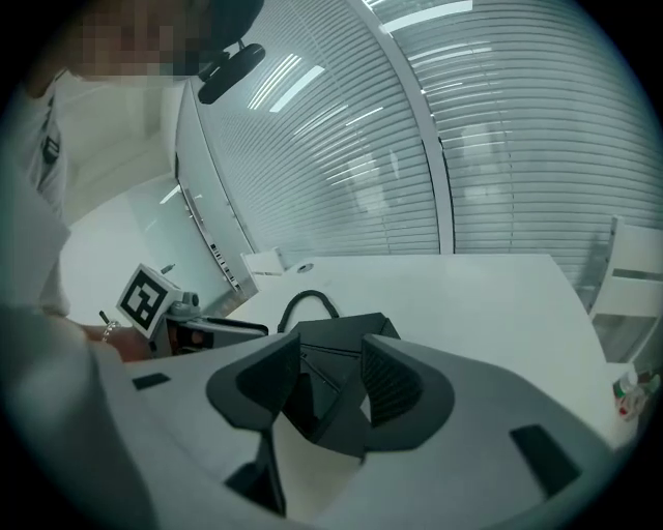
[INFO] camera-to-spot at [282, 148] distance: 49.8 cm
[INFO] measured depth of the spot at [242, 138]: 56.8 cm
[INFO] range to the spot at [374, 265]: 43.6 cm
[INFO] farther from camera (the spot at [313, 172] vs the spot at [265, 274]): the spot at [265, 274]
